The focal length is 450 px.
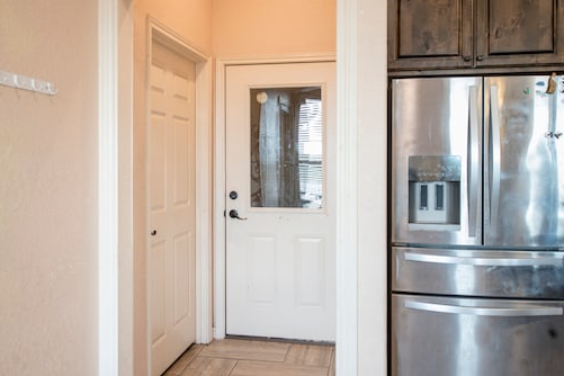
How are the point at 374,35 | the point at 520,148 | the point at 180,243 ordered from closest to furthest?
the point at 374,35
the point at 520,148
the point at 180,243

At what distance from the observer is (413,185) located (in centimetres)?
234

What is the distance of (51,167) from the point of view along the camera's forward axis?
5.47 ft

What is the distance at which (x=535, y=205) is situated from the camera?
2.24m

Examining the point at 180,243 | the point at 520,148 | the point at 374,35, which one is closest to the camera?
the point at 374,35

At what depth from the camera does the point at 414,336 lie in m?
2.32

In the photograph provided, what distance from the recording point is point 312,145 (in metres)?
3.27

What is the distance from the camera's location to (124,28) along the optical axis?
6.64 ft

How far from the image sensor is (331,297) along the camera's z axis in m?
3.25

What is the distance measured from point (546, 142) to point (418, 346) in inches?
47.6

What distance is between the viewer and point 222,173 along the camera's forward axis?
131 inches

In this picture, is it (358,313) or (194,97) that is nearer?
(358,313)

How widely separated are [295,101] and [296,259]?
116cm

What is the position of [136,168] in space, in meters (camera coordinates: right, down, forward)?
(-0.72, -0.10, 2.20)

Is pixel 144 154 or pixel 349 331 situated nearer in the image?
pixel 349 331

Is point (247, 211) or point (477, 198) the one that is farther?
point (247, 211)

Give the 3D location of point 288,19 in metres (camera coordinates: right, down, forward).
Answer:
(0.05, -1.22, 3.22)

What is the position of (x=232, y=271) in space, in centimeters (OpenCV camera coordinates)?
(-38, 64, 338)

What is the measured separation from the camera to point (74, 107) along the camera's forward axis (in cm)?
180

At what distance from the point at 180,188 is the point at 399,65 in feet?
5.20

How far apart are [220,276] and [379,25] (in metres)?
2.20

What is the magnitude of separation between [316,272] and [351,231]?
1479mm

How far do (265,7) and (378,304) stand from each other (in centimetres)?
234
